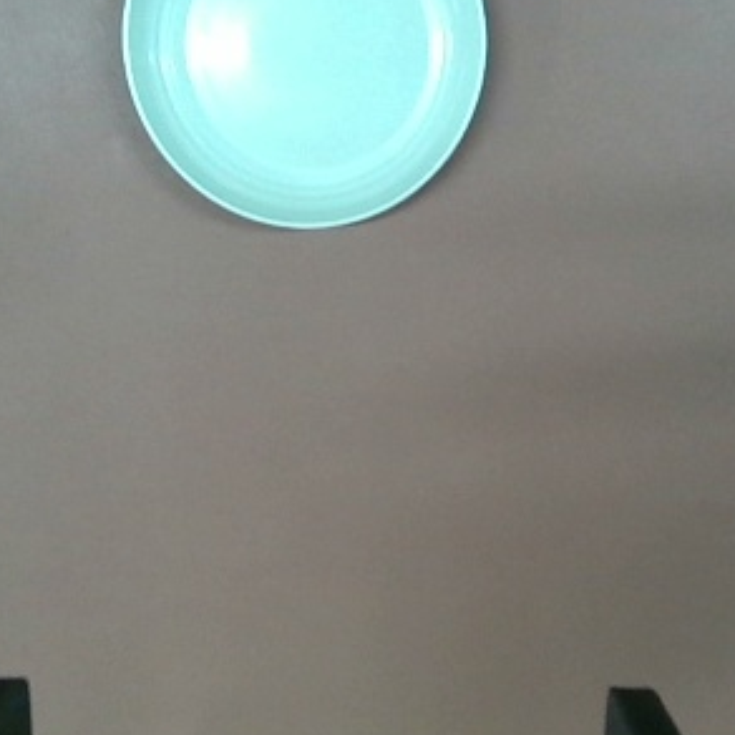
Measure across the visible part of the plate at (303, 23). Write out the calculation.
True span ≈ 19.7 cm
Edges: (124, 39), (484, 39)
Apparent span = 484 − 124 = 360 px
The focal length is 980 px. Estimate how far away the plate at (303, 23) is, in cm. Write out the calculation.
Distance = focal length × true span / apparent span = 980 × 19.7 / 360 = 53.6 cm
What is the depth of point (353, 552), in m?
0.640
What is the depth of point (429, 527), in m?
0.637
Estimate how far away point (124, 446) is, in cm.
61.5
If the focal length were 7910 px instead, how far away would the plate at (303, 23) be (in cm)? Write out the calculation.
Distance = focal length × true span / apparent span = 7910 × 19.7 / 360 = 432.9 cm
